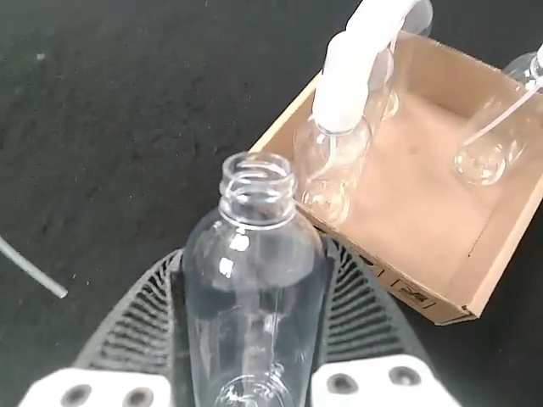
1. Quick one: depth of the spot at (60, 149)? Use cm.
31.7 centimetres
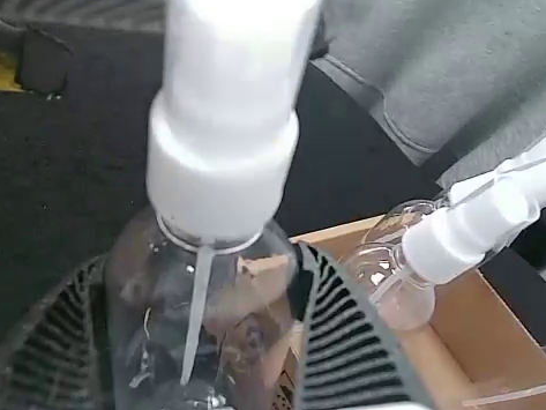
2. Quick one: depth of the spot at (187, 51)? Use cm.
7.0 centimetres
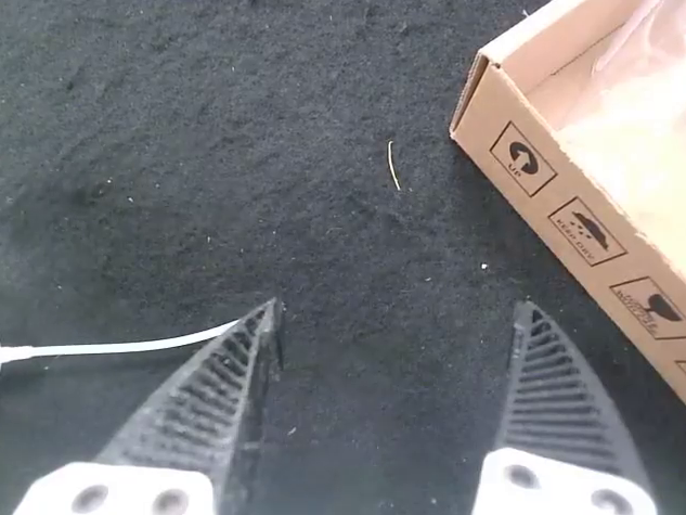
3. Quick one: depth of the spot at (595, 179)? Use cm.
14.2 centimetres
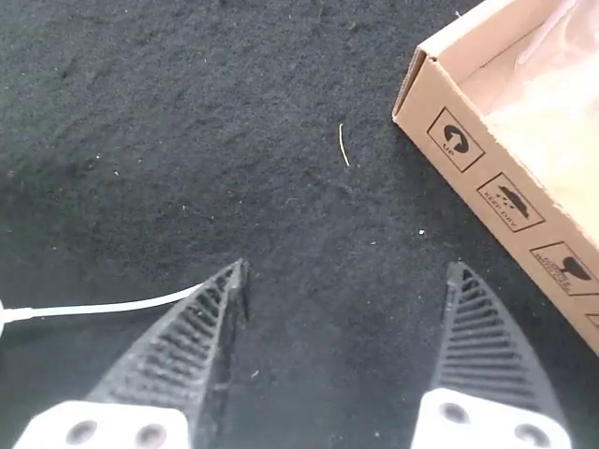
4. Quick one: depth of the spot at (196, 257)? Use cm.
18.6 centimetres
